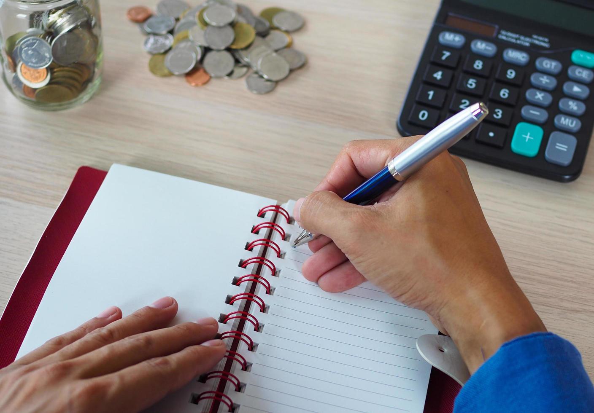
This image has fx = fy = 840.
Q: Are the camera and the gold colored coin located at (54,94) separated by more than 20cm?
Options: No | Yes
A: Yes
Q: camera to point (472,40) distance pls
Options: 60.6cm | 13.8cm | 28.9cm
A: 60.6cm
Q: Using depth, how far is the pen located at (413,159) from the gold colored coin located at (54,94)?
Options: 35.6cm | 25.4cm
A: 25.4cm
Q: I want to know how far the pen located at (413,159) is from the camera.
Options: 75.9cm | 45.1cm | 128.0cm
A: 45.1cm
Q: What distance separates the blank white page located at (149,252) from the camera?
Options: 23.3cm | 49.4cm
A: 49.4cm
